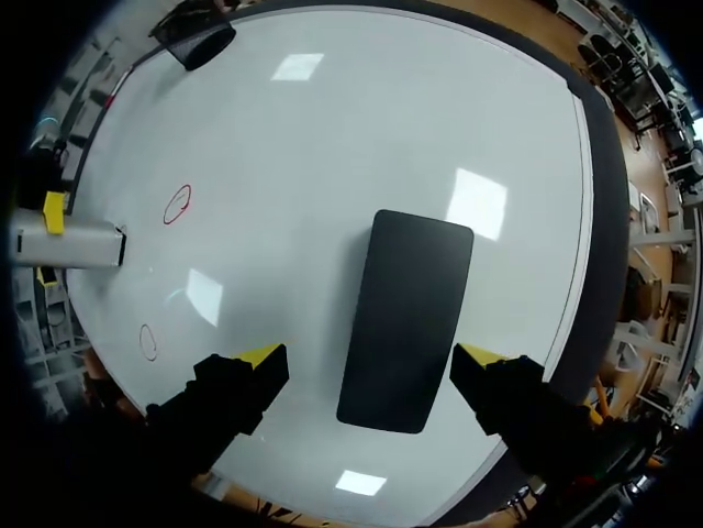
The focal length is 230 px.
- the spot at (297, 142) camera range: 0.14 m
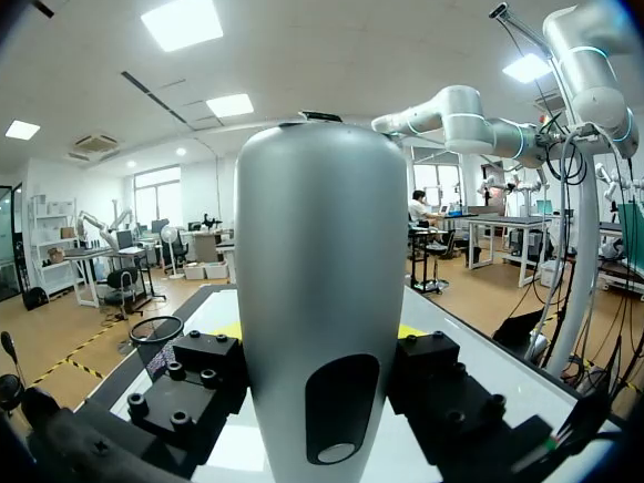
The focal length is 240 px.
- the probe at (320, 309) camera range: 0.06 m
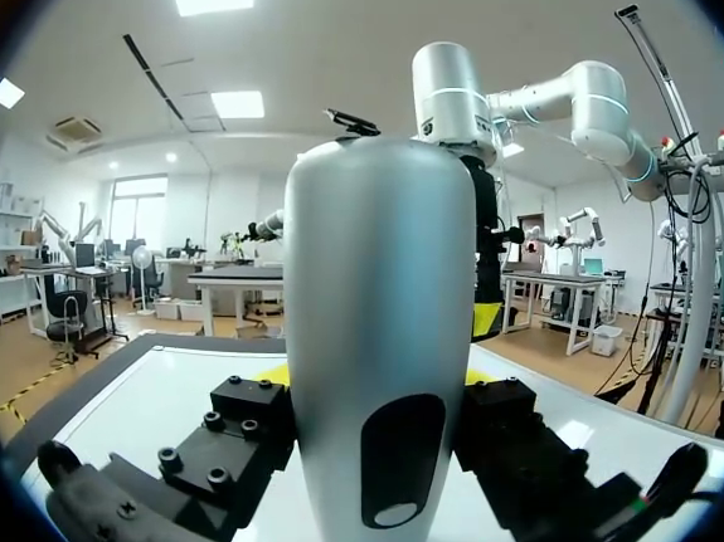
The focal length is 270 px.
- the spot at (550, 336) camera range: 2.60 m
